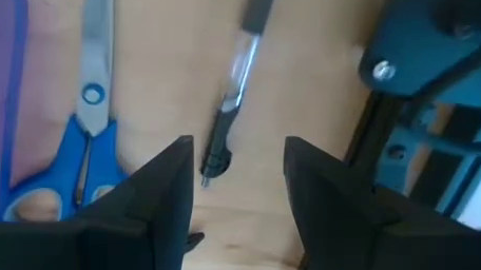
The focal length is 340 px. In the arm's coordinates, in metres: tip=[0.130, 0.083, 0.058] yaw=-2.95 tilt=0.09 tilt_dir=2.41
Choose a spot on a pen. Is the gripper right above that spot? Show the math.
Pen: at (243, 59)
Going straight down, the gripper lands at: (222, 72)
Error right in the picture ≈ 0.010 m
Error up in the picture ≈ 0.006 m
Picture right, in the arm's axes = (cos(yaw), sin(yaw)) = (cos(-2.95), sin(-2.95)) = (-0.982, -0.190)
Picture up, in the arm's axes = (-sin(yaw), cos(yaw)) = (0.190, -0.982)
Move = error right × picture right + error up × picture up = 0.010 × (-0.982, -0.190) + 0.006 × (0.190, -0.982) = (-0.009, -0.008) m
Goal = tip + move = (0.130, 0.083) + (-0.009, -0.008) = (0.121, 0.075) m
Length of the move = √((-0.009)² + (-0.008)²) = 0.012 m
Lined up (within 0.02 m)? 0.012 < 0.02, so yes
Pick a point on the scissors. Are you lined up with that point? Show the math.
Scissors: at (91, 116)
Going straight down, the gripper lands at: (222, 72)
Error right in the picture ≈ -0.066 m
Error up in the picture ≈ -0.022 m
Picture right, in the arm's axes = (cos(yaw), sin(yaw)) = (cos(-2.95), sin(-2.95)) = (-0.982, -0.190)
Picture up, in the arm's axes = (-sin(yaw), cos(yaw)) = (0.190, -0.982)
Move = error right × picture right + error up × picture up = -0.066 × (-0.982, -0.190) + (-0.022) × (0.190, -0.982) = (0.061, 0.034) m
Goal = tip + move = (0.130, 0.083) + (0.061, 0.034) = (0.191, 0.117) m
Length of the move = √(0.061² + 0.034²) = 0.070 m
Lined up (within 0.02 m)? 0.070 ≥ 0.02, so no
